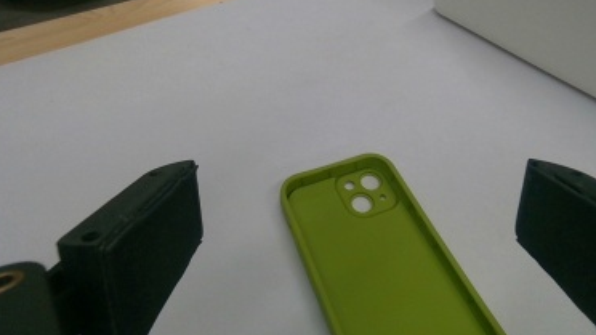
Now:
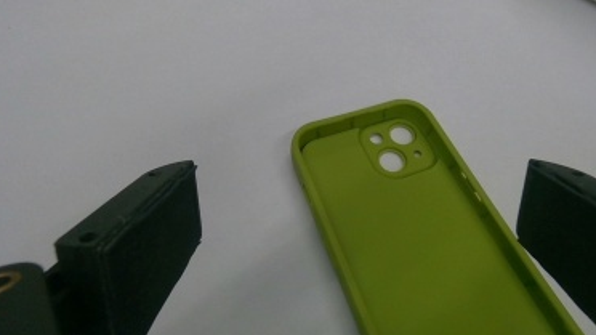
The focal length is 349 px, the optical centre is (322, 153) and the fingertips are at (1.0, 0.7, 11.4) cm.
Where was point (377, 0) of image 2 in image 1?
[351, 70]
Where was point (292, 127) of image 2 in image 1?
[281, 178]
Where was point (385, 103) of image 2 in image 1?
[356, 156]
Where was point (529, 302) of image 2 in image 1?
[469, 316]
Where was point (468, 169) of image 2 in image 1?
[422, 209]
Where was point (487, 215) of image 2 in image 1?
[437, 247]
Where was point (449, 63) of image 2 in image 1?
[410, 122]
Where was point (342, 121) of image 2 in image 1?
[321, 172]
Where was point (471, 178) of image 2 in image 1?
[424, 217]
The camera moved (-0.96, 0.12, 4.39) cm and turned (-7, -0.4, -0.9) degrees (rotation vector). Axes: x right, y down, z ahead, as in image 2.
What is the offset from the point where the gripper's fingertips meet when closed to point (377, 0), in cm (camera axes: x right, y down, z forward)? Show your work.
Same point in image 1: (351, 70)
Lens distortion: small
With the camera's turn undone = (351, 70) rotated by (7, 0.4, 0.9) degrees = (356, 24)
Disparity in y = 24 − 0 = 24 px
Pixels from centre = 24 − 153 = -129 px
Depth = (focal length × move down − pixels from centre × move ahead) / disparity = (349 × 0.12 − (-129) × 4.39) / 24 = (41.88 − (-566.31)) / 24 = 608.19 / 24 = 25.3 cm
Right of the camera = (x − centre x) × depth / focal length = (377 − 322) × 25.3 / 349 = 4.0 cm
Down from the camera = (y − centre y) × depth / focal length = (0 − 153) × 25.3 / 349 = -11.1 cm
Offset = (right, down, depth) − fingertips = (4.0, -11.1, 25.3) − (1.0, 0.7, 11.4) = (3.0, -11.8, 13.9) cm
Between the fingers? no
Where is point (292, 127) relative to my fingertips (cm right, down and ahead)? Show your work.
Same point in image 1: (281, 178)
Lens distortion: small
With the camera's turn undone = (281, 178) rotated by (7, 0.4, 0.9) degrees = (283, 135)
Disparity in x = 283 − 292 = -9 px, too small to triangulate
Estimated depth ≈ 18.5 cm
Right of the camera = (x − centre x) × depth / focal length = (292 − 322) × 18.5 / 349 = -1.6 cm
Down from the camera = (y − centre y) × depth / focal length = (127 − 153) × 18.5 / 349 = -1.4 cm
Offset = (right, down, depth) − fingertips = (-1.6, -1.4, 18.5) − (1.0, 0.7, 11.4) = (-2.6, -2.1, 7.1) cm
Between the fingers? no
